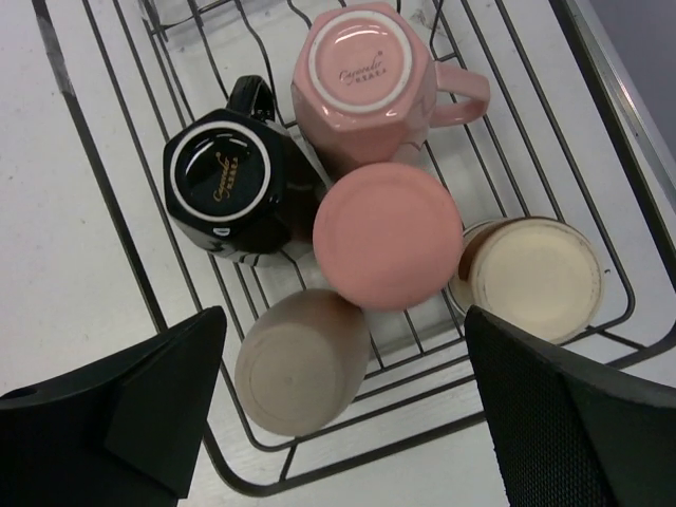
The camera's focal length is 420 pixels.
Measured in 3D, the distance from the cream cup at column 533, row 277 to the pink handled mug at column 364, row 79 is twelve centimetres.
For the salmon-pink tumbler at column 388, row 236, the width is six centimetres.
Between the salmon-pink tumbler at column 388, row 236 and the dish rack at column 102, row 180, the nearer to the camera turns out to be the salmon-pink tumbler.
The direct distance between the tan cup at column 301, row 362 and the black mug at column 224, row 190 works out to nine centimetres.
